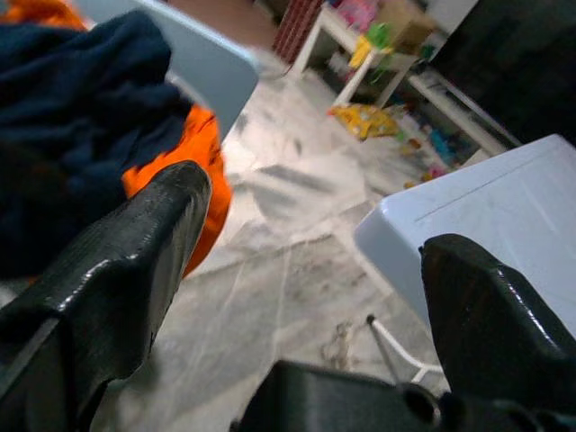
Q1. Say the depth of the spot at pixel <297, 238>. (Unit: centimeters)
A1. 122.7 centimeters.

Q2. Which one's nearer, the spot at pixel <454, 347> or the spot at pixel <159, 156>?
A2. The spot at pixel <454, 347>.

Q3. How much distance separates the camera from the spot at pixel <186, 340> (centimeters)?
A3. 86.9 centimeters.

